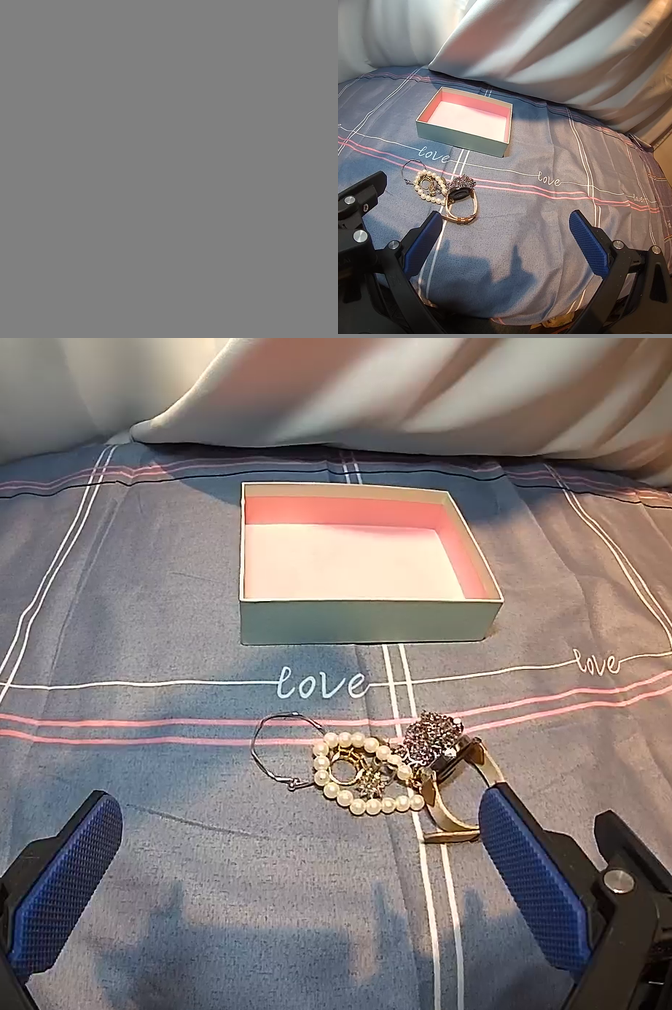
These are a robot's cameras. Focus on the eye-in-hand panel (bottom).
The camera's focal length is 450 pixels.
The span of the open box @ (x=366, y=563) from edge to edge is 21.5 cm.
